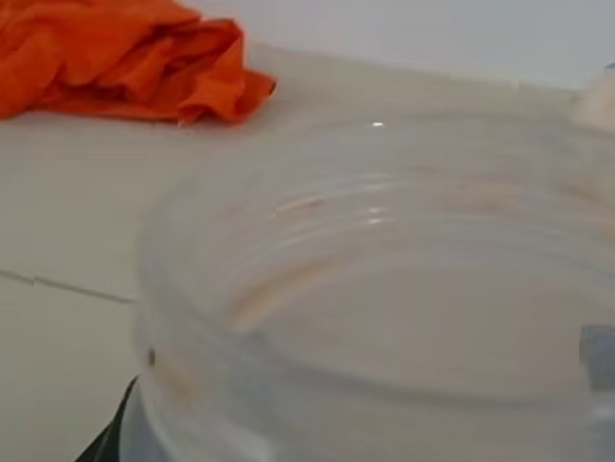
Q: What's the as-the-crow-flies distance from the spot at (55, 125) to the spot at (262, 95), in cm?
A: Around 14.0cm.
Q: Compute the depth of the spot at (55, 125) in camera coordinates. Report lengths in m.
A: Around 0.517m.
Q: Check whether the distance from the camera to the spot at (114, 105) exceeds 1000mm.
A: Nope.
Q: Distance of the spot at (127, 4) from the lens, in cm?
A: Around 57.0cm.
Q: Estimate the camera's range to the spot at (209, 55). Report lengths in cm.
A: Around 56.6cm.
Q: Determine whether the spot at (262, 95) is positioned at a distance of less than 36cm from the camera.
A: Nope.
